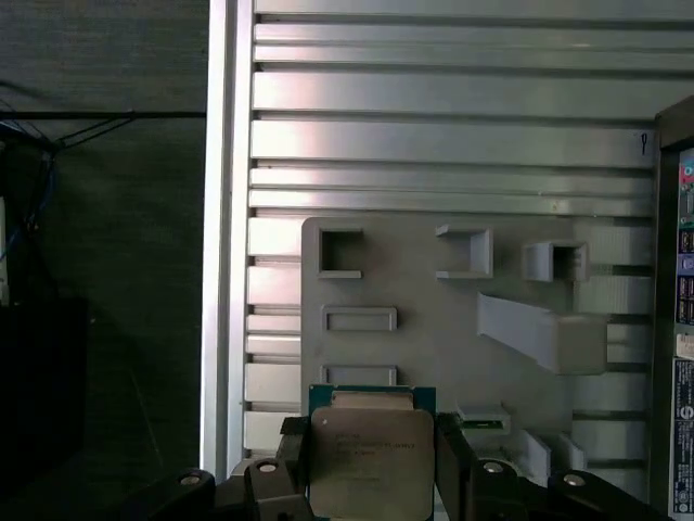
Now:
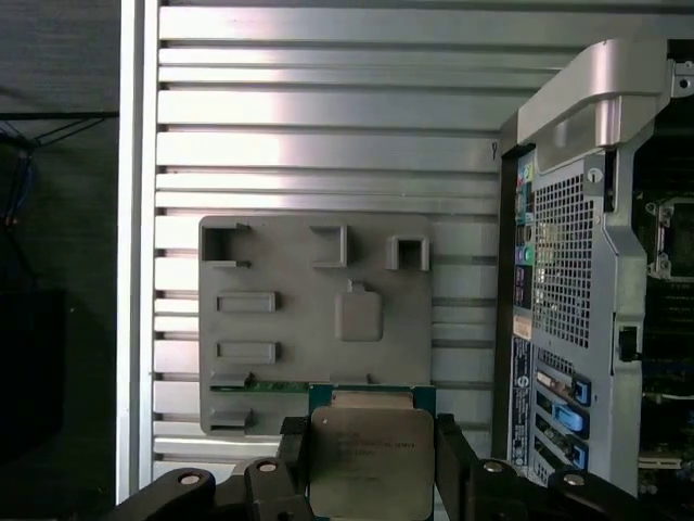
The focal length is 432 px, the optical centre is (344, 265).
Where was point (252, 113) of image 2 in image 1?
[363, 98]
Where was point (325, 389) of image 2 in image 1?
on the gripper
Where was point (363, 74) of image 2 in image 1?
[493, 54]
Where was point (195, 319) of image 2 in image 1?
[295, 339]
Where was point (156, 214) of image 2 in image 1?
[249, 215]
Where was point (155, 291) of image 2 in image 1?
[247, 305]
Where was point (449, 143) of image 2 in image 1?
[592, 135]
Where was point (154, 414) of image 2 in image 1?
[244, 450]
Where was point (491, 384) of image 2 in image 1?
[645, 415]
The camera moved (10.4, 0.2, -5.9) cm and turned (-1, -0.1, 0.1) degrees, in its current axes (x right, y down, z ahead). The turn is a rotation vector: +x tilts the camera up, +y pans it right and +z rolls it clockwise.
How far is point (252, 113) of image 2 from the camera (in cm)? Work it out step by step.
Match in image 1: (363, 98)
Lens distortion: small
Without the rotation = (363, 98) rotated by (1, 0.1, -0.1) degrees = (364, 89)
Disparity in x = 364 − 252 = 112 px
Pixels from centre = 364 − 344 = 20 px
Depth = (focal length × move right − pixels from centre × move ahead) / disparity = (432 × 10.4 − 20 × (-5.9)) / 112 = (4492.8 − (-118)) / 112 = 4610.8 / 112 = 41.2 cm
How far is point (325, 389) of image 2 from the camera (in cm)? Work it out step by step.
Match in image 1: it moves with the camera, so can't triangulate
Estimated depth ≈ 16.6 cm
